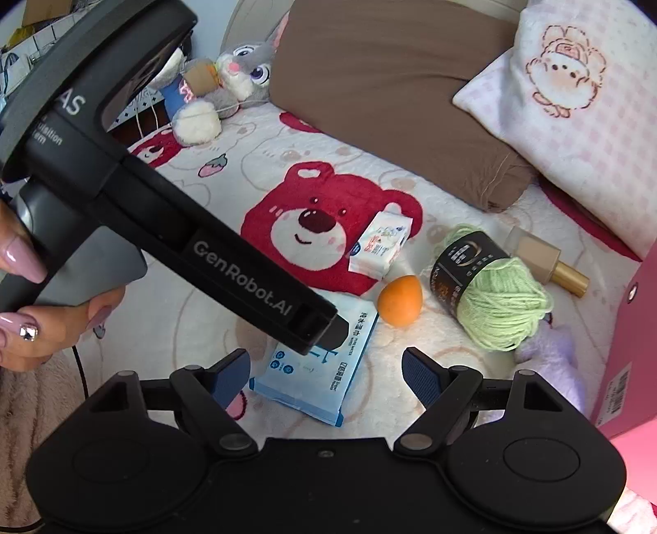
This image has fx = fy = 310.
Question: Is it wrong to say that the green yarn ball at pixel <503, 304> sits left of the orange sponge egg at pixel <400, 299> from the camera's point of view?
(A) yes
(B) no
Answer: A

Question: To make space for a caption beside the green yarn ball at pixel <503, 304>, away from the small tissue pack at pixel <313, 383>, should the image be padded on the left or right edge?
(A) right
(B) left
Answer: A

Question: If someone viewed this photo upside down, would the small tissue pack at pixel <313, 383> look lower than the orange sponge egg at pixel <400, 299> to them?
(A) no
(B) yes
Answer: A

